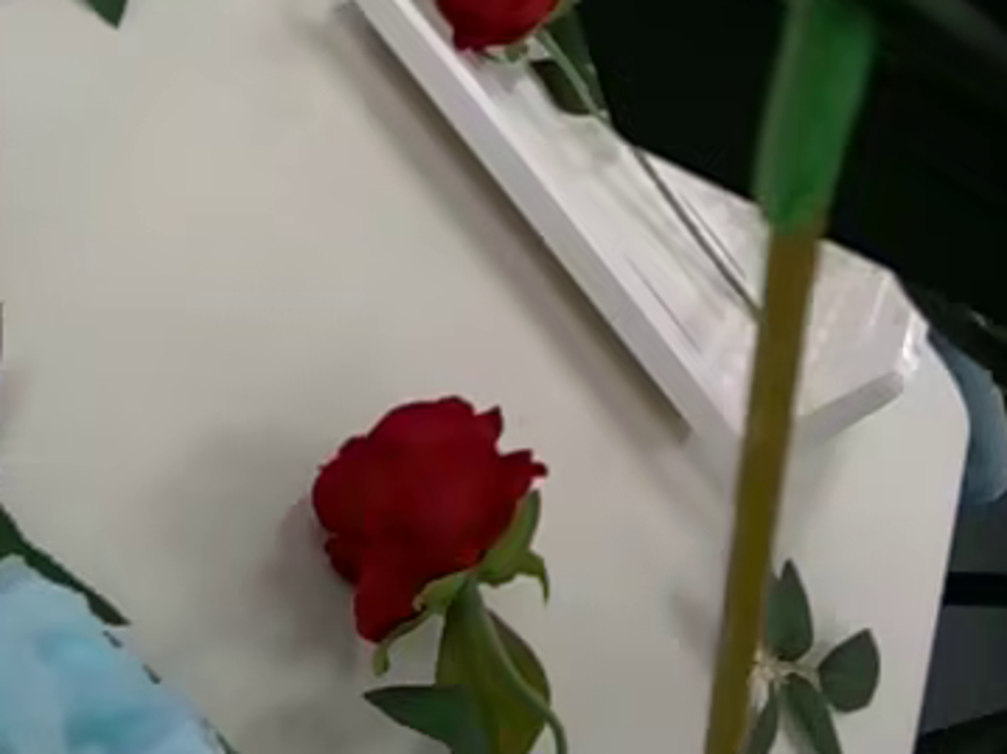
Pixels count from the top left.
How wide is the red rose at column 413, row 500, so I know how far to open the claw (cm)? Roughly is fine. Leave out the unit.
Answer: 8
